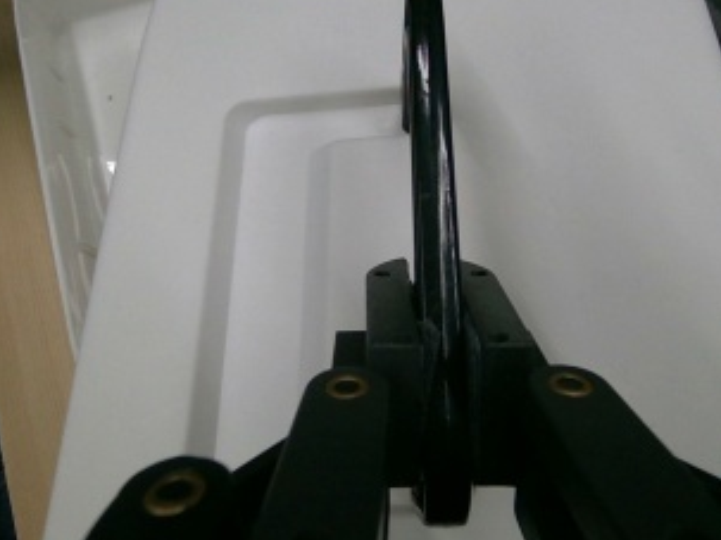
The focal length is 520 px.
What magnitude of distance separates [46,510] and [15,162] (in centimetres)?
25.2

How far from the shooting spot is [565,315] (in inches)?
5.64

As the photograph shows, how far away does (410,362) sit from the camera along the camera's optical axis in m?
0.076

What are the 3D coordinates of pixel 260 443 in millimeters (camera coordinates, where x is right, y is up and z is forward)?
(-27, -48, 144)

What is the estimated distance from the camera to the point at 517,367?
0.073 metres

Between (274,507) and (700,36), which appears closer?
(274,507)

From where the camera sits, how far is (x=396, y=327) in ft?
0.267

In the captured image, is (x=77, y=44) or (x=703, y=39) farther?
(x=77, y=44)

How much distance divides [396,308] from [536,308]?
73mm

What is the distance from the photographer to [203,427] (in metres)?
0.149

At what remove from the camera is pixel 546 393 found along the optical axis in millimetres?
67

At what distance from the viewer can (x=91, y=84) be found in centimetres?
40.8

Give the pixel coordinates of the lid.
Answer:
(593, 217)

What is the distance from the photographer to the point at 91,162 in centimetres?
37.6

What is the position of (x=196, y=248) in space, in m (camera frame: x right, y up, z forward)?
(-0.054, 0.007, 0.173)

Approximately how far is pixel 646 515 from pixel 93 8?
1.597 ft

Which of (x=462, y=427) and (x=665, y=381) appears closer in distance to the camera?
(x=462, y=427)
